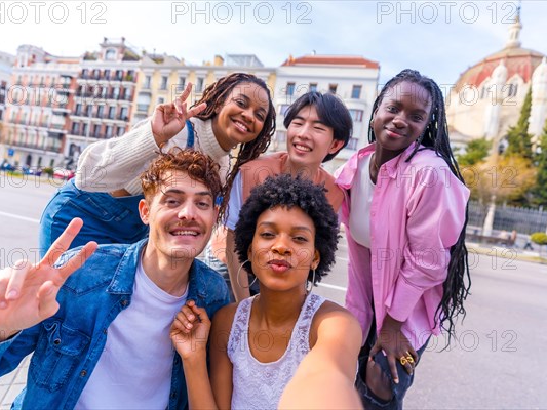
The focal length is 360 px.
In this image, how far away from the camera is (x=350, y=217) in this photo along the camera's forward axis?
2160 mm

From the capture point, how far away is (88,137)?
4356 centimetres

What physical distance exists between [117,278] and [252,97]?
1247 mm

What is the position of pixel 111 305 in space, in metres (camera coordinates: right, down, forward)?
(-0.74, 0.46, 1.65)

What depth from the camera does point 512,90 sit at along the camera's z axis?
41277 mm

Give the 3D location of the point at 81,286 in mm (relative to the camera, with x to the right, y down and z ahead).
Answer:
(-869, 369, 1640)

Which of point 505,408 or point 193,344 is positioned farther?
point 505,408

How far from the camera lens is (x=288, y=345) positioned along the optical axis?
1.56 m

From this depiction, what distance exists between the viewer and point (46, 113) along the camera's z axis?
4618 cm

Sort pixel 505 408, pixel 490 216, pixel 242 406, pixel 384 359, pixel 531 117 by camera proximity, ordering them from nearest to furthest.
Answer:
1. pixel 242 406
2. pixel 384 359
3. pixel 505 408
4. pixel 490 216
5. pixel 531 117

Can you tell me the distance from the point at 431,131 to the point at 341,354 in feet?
4.38

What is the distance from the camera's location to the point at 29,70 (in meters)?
45.1

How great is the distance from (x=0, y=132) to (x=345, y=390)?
5903 cm

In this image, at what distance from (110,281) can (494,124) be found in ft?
146

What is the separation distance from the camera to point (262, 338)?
1.63 metres

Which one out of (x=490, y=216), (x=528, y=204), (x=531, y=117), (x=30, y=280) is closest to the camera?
(x=30, y=280)

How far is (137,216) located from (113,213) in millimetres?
128

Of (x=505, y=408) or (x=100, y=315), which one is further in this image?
(x=505, y=408)

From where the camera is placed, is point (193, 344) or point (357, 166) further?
point (357, 166)

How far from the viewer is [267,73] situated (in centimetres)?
3287

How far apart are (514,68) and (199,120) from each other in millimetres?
55937

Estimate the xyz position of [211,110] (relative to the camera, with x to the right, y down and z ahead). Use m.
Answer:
(-0.37, -0.58, 2.20)

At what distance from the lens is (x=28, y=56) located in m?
46.9
